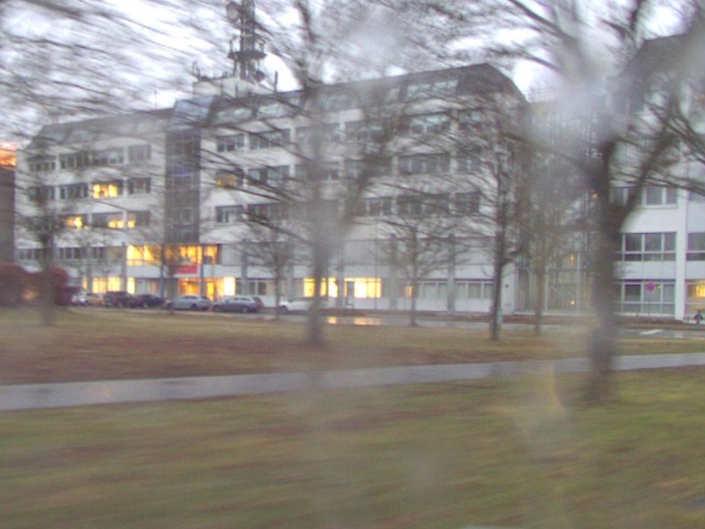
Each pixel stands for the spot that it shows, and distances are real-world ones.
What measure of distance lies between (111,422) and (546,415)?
16.5 feet

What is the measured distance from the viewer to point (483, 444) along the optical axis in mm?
8476

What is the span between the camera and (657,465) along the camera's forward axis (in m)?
7.99

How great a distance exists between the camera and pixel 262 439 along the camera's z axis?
315 inches

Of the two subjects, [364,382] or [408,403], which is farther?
[364,382]

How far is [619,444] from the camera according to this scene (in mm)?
8816

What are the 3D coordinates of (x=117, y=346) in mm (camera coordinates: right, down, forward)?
(-5547, 1869, 20489)

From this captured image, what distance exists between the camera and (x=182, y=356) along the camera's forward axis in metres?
17.9

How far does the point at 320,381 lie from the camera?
46.6ft

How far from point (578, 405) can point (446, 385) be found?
270 cm

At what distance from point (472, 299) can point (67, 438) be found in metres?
73.7

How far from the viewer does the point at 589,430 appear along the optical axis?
9518 millimetres

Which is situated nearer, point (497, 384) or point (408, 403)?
point (408, 403)

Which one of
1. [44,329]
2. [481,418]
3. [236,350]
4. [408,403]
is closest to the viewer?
[481,418]

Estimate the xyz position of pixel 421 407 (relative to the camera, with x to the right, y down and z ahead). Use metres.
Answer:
(0.79, 1.67, 11.07)

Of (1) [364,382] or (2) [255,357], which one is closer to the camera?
(1) [364,382]

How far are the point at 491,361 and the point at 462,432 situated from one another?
1073 centimetres

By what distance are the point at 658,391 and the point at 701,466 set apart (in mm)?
6041

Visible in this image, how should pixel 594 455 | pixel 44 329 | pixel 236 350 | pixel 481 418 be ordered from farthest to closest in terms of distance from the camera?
pixel 44 329 → pixel 236 350 → pixel 481 418 → pixel 594 455

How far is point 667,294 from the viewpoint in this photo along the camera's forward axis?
2904 inches

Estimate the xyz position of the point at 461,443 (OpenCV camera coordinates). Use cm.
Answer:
(97, 157, 843)

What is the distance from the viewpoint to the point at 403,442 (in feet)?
27.3

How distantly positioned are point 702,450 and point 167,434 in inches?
191
